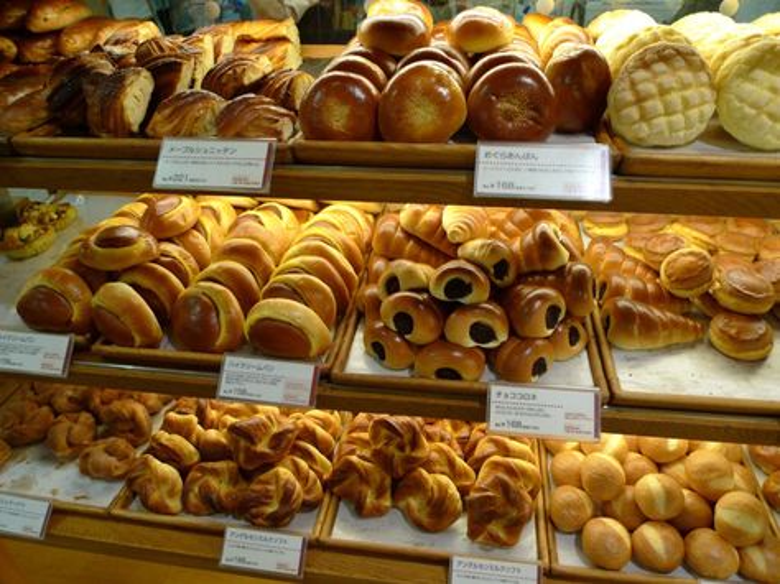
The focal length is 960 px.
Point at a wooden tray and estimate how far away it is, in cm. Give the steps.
Location: (403, 382)
Endpoints: (331, 369), (604, 379)
Apparent span = sqrt((604 - 331)^2 + (379 - 369)^2) = 273 px
True span: about 30.8 cm
Distance = focal length * true span / apparent span = 960 * 30.8 / 273 = 108.3 cm
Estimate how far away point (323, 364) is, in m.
1.080
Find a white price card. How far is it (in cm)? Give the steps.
Location: (543, 171)
Endpoints: (476, 170), (609, 173)
Apparent span = sqrt((609 - 476)^2 + (173 - 170)^2) = 133 px
True span: about 12.6 cm
Distance = focal length * true span / apparent span = 960 * 12.6 / 133 = 90.9 cm
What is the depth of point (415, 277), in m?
1.068
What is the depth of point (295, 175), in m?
0.965
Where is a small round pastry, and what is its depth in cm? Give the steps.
Location: (512, 104)
Endpoints: (468, 106), (553, 102)
Apparent span = sqrt((553 - 468)^2 + (106 - 102)^2) = 85 px
True span: about 8.3 cm
Distance = focal length * true span / apparent span = 960 * 8.3 / 85 = 93.7 cm
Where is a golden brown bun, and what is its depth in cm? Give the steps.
Location: (422, 104)
Endpoints: (379, 129), (459, 81)
Apparent span = sqrt((459 - 379)^2 + (129 - 81)^2) = 93 px
True span: about 9.1 cm
Distance = focal length * true span / apparent span = 960 * 9.1 / 93 = 93.9 cm
